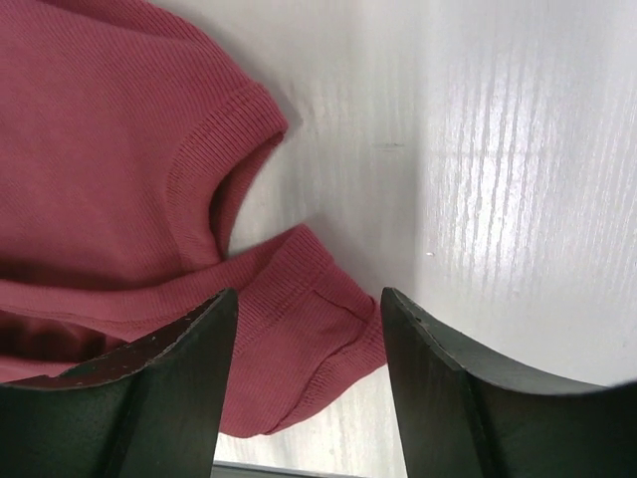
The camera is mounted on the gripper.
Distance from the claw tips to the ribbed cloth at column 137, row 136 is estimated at 0.09 m.
